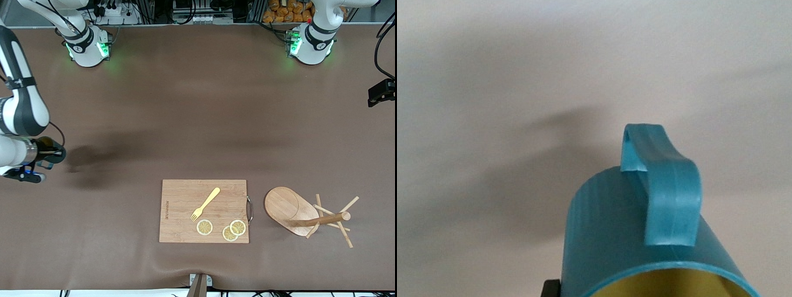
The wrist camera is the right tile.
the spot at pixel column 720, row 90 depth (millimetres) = 261
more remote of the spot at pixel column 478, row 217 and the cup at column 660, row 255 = spot at pixel column 478, row 217
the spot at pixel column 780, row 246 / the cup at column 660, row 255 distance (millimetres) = 273
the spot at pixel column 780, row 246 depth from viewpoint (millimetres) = 324
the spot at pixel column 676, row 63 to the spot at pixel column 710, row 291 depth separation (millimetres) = 90
